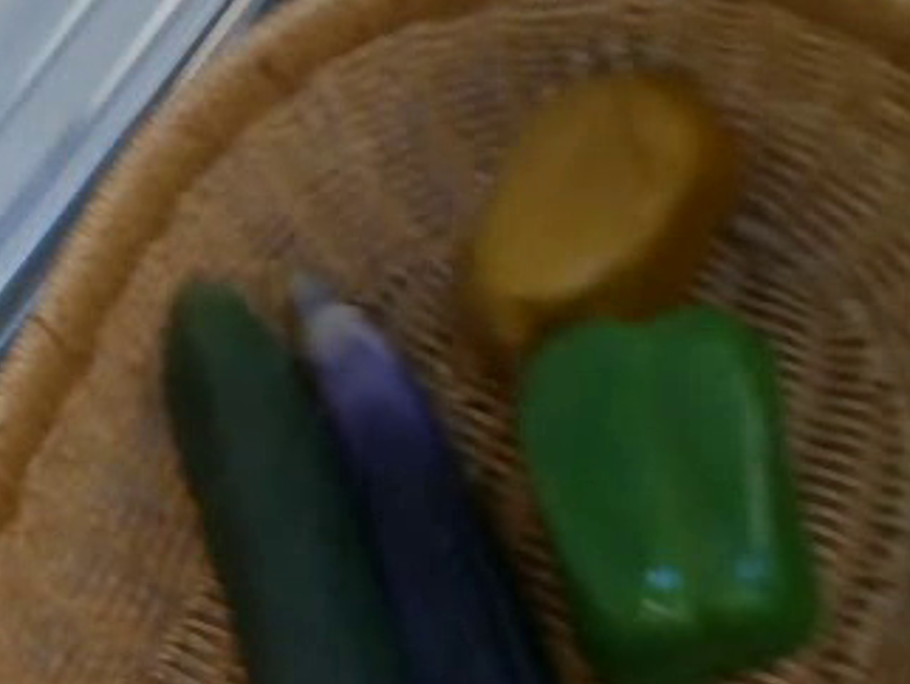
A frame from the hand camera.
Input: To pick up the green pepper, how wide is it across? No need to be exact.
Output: Approx. 6 cm
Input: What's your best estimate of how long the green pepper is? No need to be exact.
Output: Approx. 9 cm
